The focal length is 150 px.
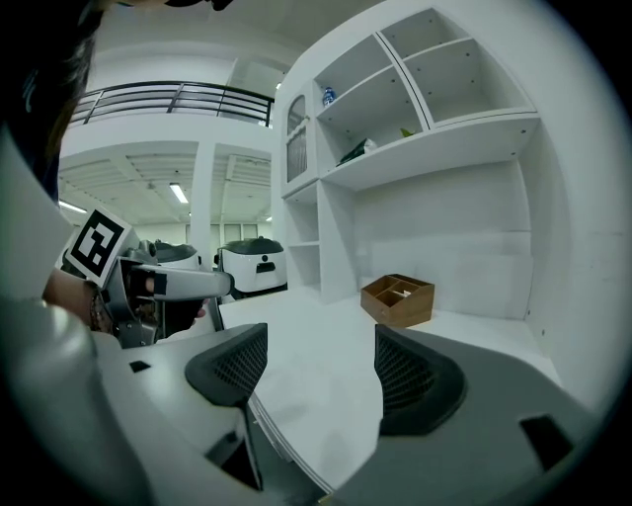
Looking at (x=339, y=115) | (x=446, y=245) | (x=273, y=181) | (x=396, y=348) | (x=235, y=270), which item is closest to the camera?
(x=396, y=348)

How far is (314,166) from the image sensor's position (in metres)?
0.548

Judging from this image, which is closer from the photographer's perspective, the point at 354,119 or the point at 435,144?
the point at 435,144

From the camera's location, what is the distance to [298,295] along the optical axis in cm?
71.4

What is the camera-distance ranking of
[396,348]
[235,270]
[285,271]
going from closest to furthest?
[396,348]
[235,270]
[285,271]

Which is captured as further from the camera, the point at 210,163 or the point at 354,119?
the point at 210,163

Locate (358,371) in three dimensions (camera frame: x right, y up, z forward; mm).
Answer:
(79, -225, 236)

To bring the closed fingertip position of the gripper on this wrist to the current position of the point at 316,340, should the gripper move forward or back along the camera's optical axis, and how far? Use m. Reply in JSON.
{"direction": "forward", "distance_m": 0.242}

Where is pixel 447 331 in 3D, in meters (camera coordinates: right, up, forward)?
(0.353, -0.213, 0.300)

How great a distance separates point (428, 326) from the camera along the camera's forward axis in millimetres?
346

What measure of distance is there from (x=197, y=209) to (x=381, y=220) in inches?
71.26

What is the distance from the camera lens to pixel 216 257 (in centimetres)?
128.0

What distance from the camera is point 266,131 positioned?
173.5 cm

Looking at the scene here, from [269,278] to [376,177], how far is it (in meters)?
1.032

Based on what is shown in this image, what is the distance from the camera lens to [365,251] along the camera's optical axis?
742 millimetres

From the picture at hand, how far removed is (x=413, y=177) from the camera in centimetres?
51.3

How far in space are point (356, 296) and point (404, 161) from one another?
55.9cm

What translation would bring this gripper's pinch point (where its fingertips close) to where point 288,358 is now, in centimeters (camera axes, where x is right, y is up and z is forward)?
(-5.4, -17.5, 17.5)

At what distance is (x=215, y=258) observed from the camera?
4.211 feet

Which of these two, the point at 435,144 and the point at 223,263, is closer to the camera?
the point at 435,144

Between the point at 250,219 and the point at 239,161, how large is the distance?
2.030 m

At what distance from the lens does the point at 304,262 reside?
831 mm

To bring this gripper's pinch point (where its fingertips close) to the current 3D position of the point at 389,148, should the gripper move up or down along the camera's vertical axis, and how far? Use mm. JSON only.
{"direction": "up", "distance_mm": 338}

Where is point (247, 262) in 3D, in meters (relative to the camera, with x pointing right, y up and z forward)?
(-0.526, -0.072, 1.067)

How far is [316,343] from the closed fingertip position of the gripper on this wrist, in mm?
286

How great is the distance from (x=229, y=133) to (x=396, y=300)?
2403 mm

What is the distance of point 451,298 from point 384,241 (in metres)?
0.365
